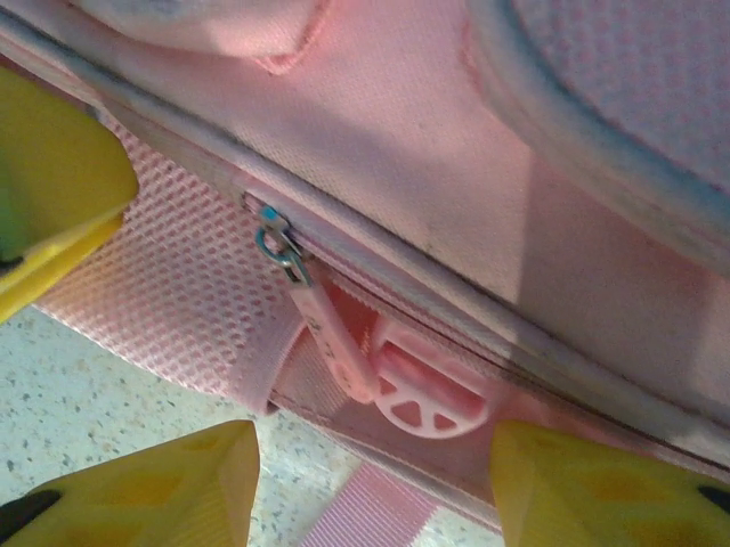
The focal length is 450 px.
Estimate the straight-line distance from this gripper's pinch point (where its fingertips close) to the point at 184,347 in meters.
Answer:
0.048

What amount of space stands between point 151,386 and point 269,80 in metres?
0.122

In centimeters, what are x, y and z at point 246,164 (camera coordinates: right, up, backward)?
(-2.3, 2.2, -8.6)

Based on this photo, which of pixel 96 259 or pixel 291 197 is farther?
pixel 96 259

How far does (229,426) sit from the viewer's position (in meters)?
0.086

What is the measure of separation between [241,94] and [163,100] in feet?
0.062

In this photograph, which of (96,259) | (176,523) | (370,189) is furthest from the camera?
(96,259)

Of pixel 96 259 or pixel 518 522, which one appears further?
pixel 96 259

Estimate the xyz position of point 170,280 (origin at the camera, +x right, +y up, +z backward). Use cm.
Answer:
(-4.5, -0.1, -10.2)

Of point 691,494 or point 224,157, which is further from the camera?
point 224,157

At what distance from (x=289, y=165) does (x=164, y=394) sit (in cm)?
11.2

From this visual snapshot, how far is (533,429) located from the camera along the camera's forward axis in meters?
0.083

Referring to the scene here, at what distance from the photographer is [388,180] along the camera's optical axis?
3.08 inches

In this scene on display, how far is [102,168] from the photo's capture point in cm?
8.5

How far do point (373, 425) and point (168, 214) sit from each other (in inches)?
2.62

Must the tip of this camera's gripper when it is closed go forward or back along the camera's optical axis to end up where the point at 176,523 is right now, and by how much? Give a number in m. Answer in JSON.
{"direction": "back", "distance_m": 0.035}

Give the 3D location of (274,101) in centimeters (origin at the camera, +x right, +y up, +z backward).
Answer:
(-1.7, 3.3, -8.3)

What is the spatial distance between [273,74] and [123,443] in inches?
5.71

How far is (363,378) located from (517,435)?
0.102 feet

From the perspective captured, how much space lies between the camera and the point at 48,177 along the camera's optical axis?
0.071m

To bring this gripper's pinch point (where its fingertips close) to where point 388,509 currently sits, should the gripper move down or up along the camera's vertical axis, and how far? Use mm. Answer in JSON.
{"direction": "down", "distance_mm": 37}

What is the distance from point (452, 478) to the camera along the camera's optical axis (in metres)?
0.096

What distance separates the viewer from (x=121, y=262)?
0.339ft

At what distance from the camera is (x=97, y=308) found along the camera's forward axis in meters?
0.106

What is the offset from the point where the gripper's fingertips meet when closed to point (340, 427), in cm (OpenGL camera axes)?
(-0.7, 0.0, -1.0)

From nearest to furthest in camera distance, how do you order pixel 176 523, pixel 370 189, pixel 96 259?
1. pixel 176 523
2. pixel 370 189
3. pixel 96 259

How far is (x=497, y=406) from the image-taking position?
89 millimetres
